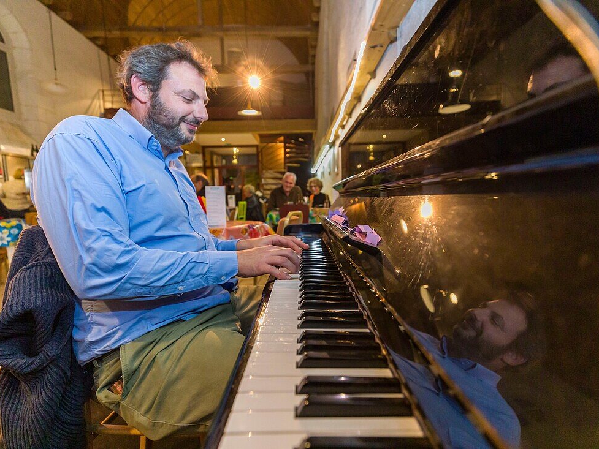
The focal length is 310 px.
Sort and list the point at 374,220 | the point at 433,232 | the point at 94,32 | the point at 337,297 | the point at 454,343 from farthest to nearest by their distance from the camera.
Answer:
the point at 94,32, the point at 374,220, the point at 337,297, the point at 433,232, the point at 454,343

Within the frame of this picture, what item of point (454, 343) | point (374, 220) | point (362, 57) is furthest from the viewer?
point (362, 57)

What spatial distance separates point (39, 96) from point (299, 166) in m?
9.23

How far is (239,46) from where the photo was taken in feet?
38.8

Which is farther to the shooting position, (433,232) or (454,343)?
(433,232)

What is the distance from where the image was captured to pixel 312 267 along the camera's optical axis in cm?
125

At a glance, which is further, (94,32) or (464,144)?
(94,32)

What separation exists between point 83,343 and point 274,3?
11528 mm

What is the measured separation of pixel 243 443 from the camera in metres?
0.40

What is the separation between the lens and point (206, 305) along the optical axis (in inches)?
46.3

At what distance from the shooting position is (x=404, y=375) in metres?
0.48

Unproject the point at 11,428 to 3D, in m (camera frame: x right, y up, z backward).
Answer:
(-0.77, -0.54, -0.85)

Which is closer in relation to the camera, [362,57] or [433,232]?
[433,232]

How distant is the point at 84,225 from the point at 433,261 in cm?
96

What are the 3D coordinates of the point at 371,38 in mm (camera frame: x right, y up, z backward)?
(470, 1200, -1946)

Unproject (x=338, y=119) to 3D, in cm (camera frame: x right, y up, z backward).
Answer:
(45, 118, -340)

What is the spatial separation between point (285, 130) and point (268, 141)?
2090mm

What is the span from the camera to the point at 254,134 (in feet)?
38.5

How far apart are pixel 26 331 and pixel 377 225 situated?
1131 millimetres

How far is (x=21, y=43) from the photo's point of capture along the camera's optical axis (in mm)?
7612

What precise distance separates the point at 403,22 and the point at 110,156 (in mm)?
1837

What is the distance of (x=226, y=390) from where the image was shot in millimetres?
499

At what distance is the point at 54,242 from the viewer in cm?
93
